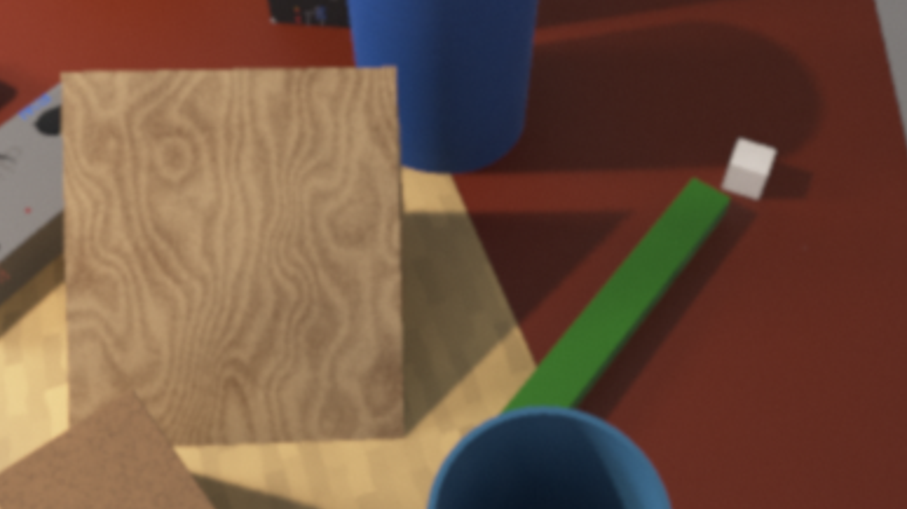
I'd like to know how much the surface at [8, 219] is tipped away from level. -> ~0°.
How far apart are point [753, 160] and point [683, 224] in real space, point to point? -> ~5.9 centimeters.
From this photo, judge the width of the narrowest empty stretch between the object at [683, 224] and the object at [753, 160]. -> ~1.6 centimeters.
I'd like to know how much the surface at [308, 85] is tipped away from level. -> ~39°.
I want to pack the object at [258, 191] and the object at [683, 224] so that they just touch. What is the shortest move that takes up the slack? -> ~4.0 centimeters.
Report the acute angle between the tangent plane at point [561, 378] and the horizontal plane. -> ~0°.
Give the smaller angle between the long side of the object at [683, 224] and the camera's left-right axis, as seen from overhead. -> ~52°.
